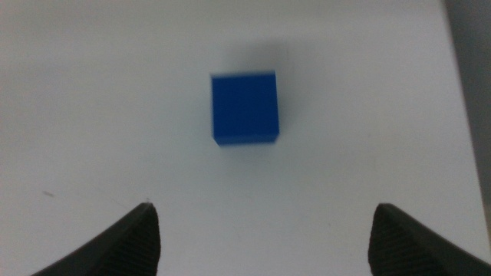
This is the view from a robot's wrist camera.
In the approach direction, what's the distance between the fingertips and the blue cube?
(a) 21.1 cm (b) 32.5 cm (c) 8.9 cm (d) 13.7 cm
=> (d) 13.7 cm
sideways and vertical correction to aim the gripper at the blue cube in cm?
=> Left by 0.8 cm / up by 0.4 cm
